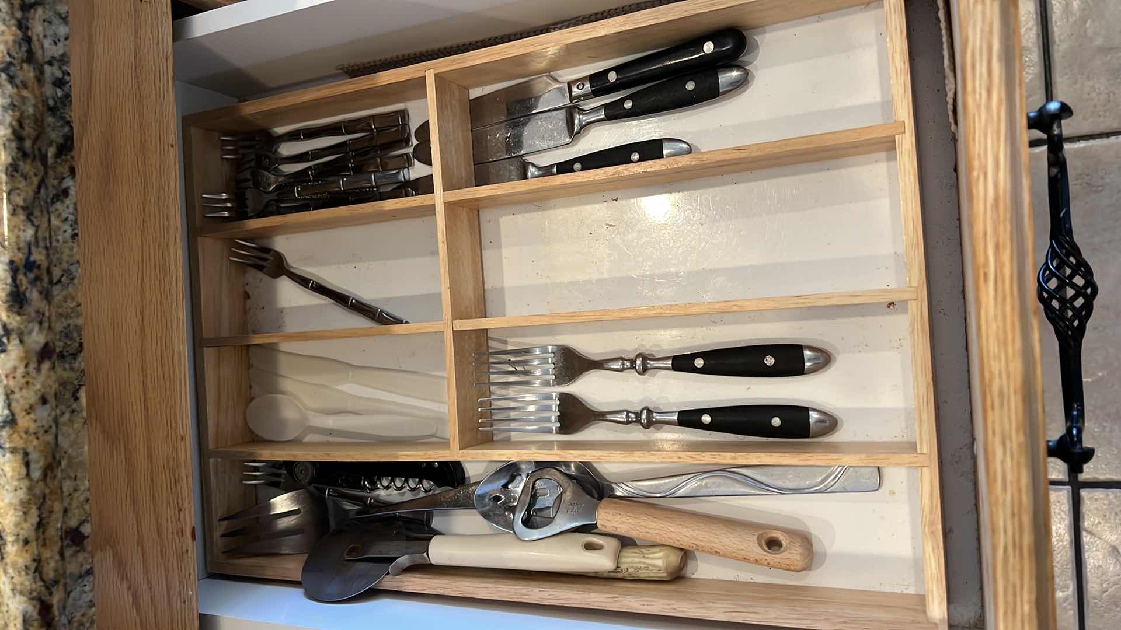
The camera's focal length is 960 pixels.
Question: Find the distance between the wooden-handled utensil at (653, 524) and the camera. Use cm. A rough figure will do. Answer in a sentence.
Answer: The estimated depth of the wooden-handled utensil at (653, 524) from the camera is 51 centimeters.

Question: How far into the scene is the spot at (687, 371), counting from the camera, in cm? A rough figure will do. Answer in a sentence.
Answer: From the viewpoint of this photo, the spot at (687, 371) is 52 centimeters away.

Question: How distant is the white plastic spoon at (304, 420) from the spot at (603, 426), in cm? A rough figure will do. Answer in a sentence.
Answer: The white plastic spoon at (304, 420) lies at a distance from the spot at (603, 426) of about 20 centimeters.

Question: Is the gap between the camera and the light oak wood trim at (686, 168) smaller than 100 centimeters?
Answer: yes

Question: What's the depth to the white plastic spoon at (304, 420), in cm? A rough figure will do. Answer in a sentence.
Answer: The z-distance from the camera to the white plastic spoon at (304, 420) is 61 centimeters.

